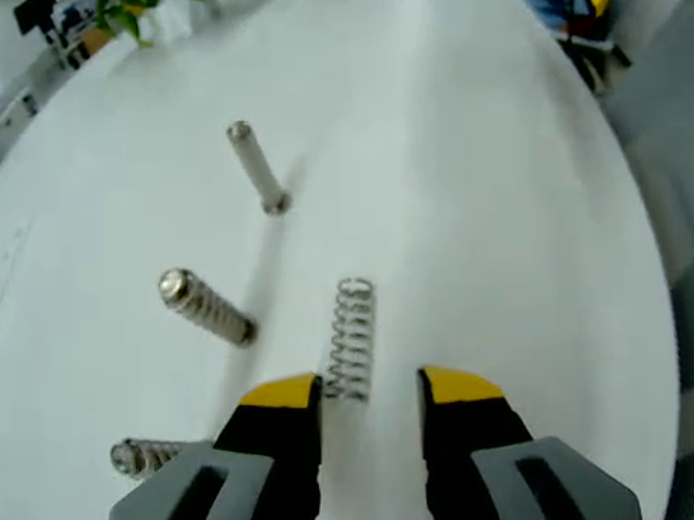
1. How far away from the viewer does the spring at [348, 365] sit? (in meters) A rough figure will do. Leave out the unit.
0.13
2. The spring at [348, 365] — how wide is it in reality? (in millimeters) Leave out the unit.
16
